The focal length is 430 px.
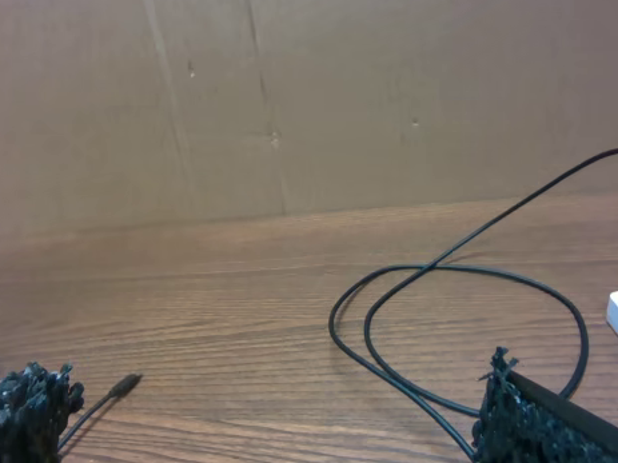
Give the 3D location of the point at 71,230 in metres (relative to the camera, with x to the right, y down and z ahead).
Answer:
(-0.423, -0.002, 0.740)

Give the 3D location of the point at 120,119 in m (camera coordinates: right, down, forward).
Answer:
(-0.287, -0.171, 0.639)

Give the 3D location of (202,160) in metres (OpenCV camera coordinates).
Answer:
(-0.163, -0.107, 0.648)

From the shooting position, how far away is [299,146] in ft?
2.021

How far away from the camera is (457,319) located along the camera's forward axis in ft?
1.280

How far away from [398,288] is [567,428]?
1.230 feet

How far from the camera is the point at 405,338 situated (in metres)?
0.378

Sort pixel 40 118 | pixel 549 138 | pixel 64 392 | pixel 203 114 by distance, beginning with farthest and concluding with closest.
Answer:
pixel 40 118
pixel 203 114
pixel 549 138
pixel 64 392

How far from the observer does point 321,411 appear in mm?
320

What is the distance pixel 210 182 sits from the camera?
0.661m

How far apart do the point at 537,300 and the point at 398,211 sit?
24.4 centimetres

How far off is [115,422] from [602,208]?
56.6cm

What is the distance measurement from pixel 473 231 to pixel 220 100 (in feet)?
1.236

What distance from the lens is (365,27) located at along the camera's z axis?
0.541 metres

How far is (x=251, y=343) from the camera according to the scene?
39.9 cm

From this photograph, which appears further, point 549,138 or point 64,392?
point 549,138

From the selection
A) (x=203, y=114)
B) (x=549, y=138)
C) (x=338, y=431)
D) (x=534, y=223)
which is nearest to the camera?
(x=338, y=431)

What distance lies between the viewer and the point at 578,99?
0.540m

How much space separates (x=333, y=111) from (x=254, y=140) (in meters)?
0.120

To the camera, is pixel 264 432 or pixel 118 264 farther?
pixel 118 264

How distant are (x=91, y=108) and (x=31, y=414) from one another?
2.189 feet

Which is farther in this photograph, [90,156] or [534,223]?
[90,156]

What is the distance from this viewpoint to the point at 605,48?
514mm
